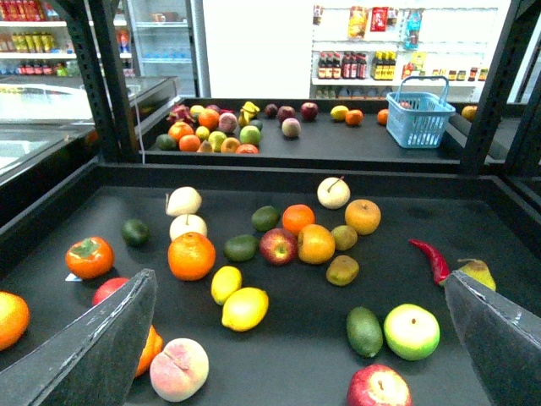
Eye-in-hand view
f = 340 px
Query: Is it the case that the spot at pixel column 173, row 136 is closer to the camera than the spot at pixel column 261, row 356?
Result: nope
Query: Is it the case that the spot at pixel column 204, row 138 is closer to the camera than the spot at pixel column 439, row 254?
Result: nope
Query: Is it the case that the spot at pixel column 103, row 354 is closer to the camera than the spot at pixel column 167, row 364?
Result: yep
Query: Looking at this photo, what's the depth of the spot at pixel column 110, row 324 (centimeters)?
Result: approx. 7.6 centimeters
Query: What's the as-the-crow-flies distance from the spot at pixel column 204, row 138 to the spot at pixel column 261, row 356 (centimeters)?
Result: approx. 111.8 centimeters
